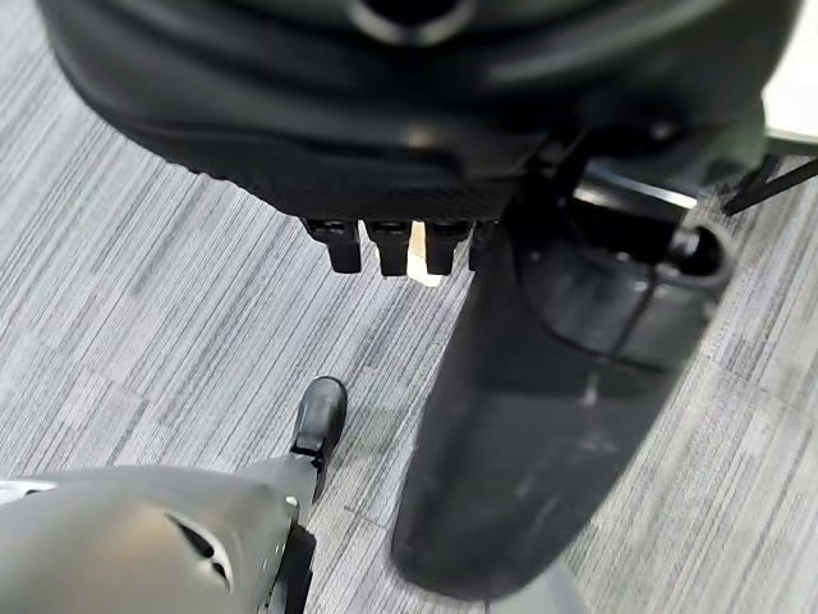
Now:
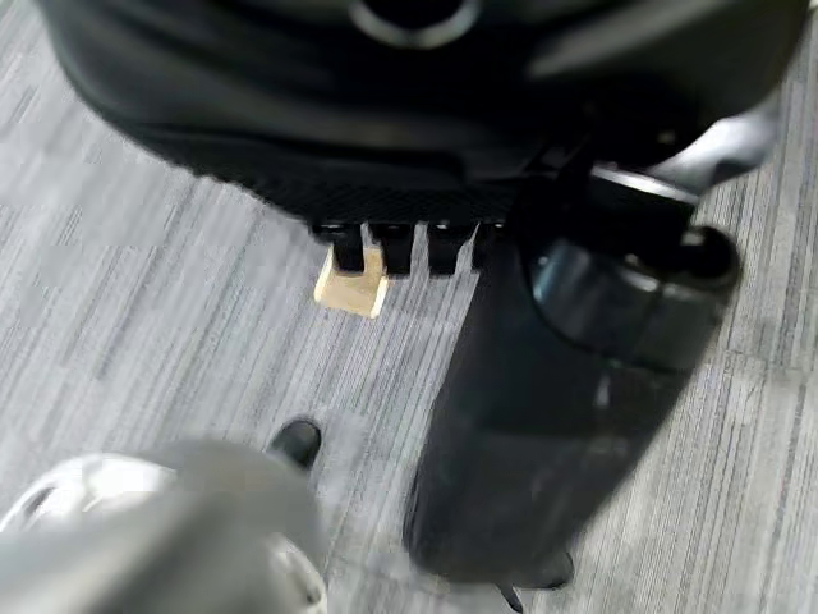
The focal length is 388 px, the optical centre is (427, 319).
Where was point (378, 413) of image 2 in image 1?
[423, 385]
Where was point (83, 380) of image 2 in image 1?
[113, 295]
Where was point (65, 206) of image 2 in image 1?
hidden
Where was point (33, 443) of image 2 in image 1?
[50, 352]
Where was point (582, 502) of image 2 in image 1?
on the gripper
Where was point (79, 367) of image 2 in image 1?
[109, 280]
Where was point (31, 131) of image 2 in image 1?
out of view
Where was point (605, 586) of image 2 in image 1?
[602, 576]
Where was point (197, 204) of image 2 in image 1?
hidden
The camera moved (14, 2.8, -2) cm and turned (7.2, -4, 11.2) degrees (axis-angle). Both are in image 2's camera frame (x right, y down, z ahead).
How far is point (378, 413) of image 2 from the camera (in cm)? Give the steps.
Same point in image 1: (423, 385)
Lens distortion: small
Without the rotation = (423, 385) rotated by (-7.2, 4, -11.2) degrees = (468, 433)
Disparity in x = 468 - 378 = 90 px
Pixels from centre = 468 - 427 = 41 px
Depth = (focal length × move right - pixels from centre × move ahead) / disparity = (388 × 14 - 41 × (-2)) / 90 = (5432 - (-82)) / 90 = 5514 / 90 = 61.3 cm
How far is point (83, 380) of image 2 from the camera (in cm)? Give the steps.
Same point in image 1: (113, 295)
Lens distortion: small
Without the rotation = (113, 295) rotated by (-7.2, 4, -11.2) degrees = (159, 400)
Disparity in x = 159 - 83 = 76 px
Pixels from centre = 159 - 427 = -268 px
Depth = (focal length × move right - pixels from centre × move ahead) / disparity = (388 × 14 - (-268) × (-2)) / 76 = (5432 - 536) / 76 = 4896 / 76 = 64.4 cm
